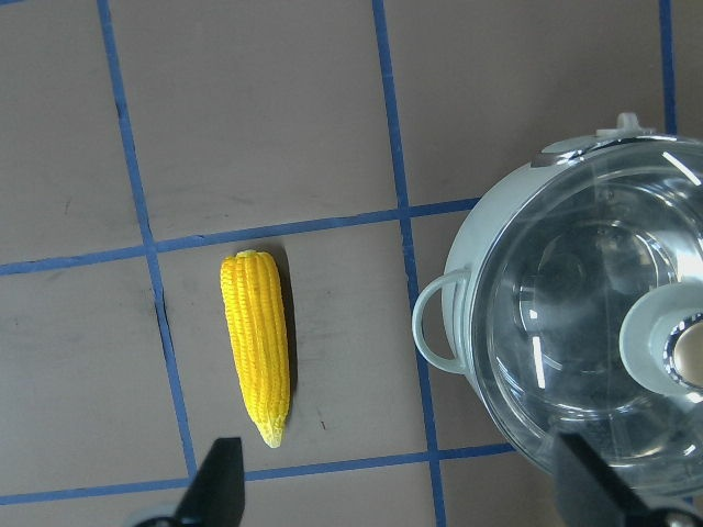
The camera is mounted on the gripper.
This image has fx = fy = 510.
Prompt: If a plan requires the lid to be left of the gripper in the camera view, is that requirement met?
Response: no

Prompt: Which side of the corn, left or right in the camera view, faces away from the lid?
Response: left

